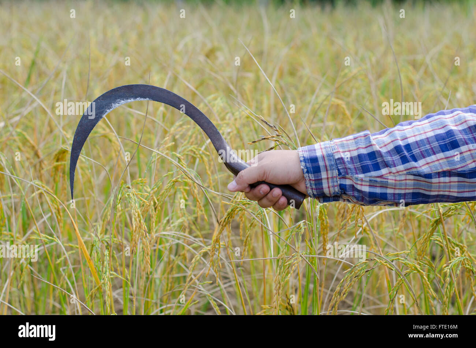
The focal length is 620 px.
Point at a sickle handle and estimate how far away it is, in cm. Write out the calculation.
Pixel: (285, 189)
Endpoints: (222, 157), (302, 202)
Span in the image = √((302 − 222)² + (202 − 157)²) = 92 px
True span ≈ 14.8 cm
Depth = focal length × true span ÷ span in the image = 620 × 14.8 ÷ 92 = 99.7 cm
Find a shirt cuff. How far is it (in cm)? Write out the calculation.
Pixel: (320, 171)
Endpoints: (313, 144), (327, 200)
Span in the image = √((327 − 313)² + (200 − 144)²) = 58 px
True span ≈ 9.0 cm
Depth = focal length × true span ÷ span in the image = 620 × 9.0 ÷ 58 = 96.2 cm
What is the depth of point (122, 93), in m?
0.96
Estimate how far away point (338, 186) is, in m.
0.96
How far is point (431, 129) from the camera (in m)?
0.94
